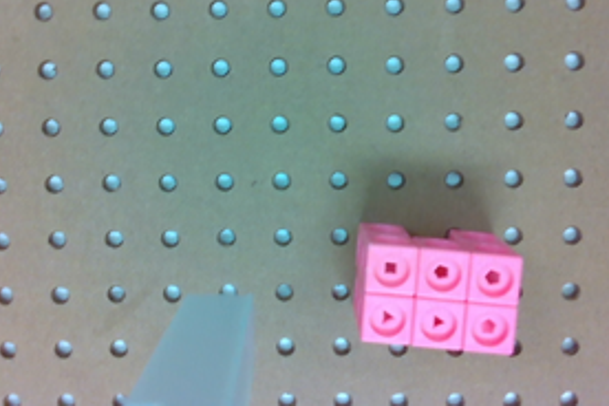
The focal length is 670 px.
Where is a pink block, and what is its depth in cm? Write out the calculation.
Location: (437, 318)
Edges: (416, 322), (462, 326)
Apparent size = sqrt((462 - 416)**2 + (326 - 322)**2) = 46 px
Actual size ~ 1.7 cm
Depth = focal length * actual size / apparent size = 670 * 1.7 / 46 = 24.8 cm
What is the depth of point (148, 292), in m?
0.296
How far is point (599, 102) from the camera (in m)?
0.285
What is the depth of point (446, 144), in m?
0.288
